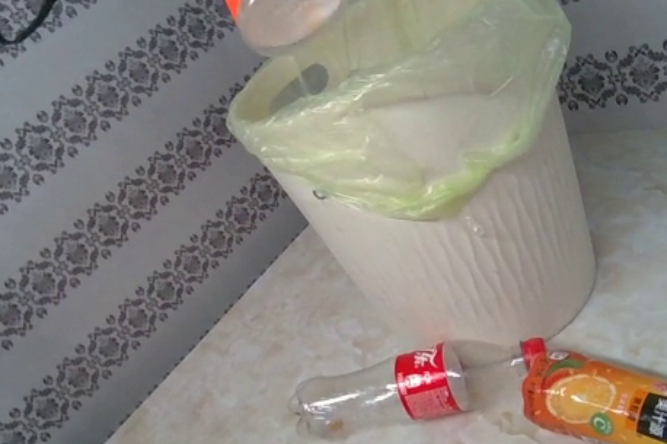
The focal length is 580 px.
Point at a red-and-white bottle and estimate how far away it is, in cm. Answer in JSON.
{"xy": [421, 385], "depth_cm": 49.2}
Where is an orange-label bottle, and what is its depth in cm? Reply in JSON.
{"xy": [648, 417], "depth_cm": 36.9}
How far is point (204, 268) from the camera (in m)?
0.920
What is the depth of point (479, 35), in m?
0.351
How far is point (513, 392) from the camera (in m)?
0.505
